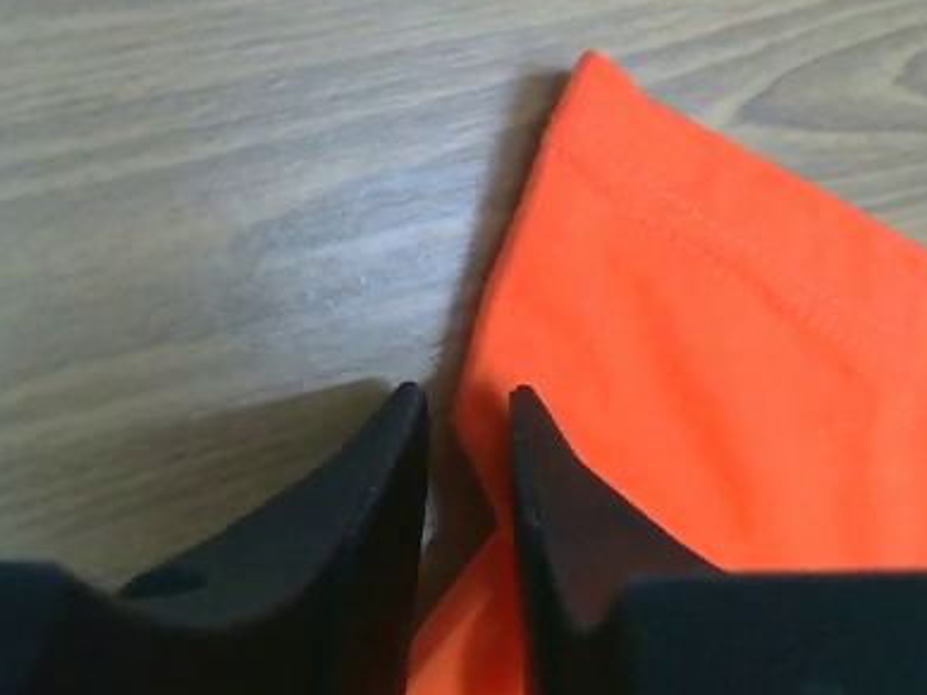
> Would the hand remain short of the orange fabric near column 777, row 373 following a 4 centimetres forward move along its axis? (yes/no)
No.
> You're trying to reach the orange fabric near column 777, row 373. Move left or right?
The answer is right.
